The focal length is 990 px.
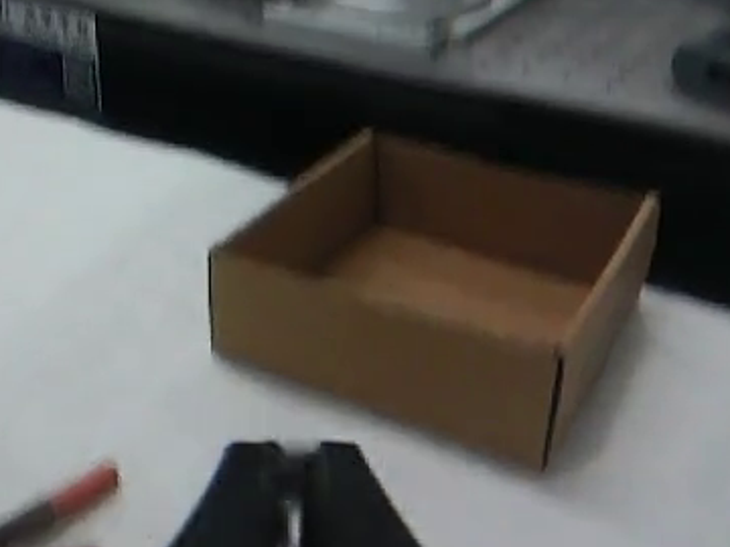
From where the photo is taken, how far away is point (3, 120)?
65.4 centimetres

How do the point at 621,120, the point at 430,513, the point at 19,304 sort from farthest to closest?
1. the point at 621,120
2. the point at 19,304
3. the point at 430,513

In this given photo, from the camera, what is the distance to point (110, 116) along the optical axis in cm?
68.9

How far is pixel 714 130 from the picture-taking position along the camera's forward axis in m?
0.511

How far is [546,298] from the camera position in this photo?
1.533 feet

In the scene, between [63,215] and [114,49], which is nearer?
[63,215]

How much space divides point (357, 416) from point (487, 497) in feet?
0.203

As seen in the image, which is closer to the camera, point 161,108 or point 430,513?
point 430,513

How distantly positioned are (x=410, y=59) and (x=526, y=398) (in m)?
0.290

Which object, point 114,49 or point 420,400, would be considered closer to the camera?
point 420,400

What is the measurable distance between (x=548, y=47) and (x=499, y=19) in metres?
0.062

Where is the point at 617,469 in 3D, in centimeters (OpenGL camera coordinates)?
(9.1, -7.1, -37.1)

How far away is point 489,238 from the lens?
1.628ft

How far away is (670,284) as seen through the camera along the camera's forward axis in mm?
541

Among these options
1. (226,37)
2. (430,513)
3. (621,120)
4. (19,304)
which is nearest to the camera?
(430,513)

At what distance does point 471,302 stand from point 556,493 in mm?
122

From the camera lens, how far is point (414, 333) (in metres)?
0.366

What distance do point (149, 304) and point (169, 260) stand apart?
0.042 meters

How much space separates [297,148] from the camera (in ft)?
2.048

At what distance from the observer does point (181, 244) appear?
50.7 cm

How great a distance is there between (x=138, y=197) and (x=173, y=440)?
0.713 feet

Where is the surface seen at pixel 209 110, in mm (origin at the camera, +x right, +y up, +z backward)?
(-102, 107, -645)

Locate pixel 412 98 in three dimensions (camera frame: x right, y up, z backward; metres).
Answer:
(0.027, 0.101, -0.574)
